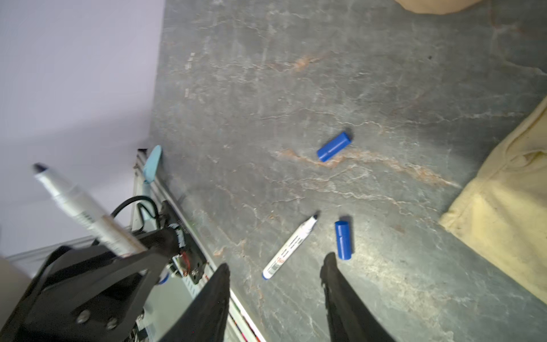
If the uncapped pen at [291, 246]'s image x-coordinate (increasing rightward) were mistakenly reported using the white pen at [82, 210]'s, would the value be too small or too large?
too small
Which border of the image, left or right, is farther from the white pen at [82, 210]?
right
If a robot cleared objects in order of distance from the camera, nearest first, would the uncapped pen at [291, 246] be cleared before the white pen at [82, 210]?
no
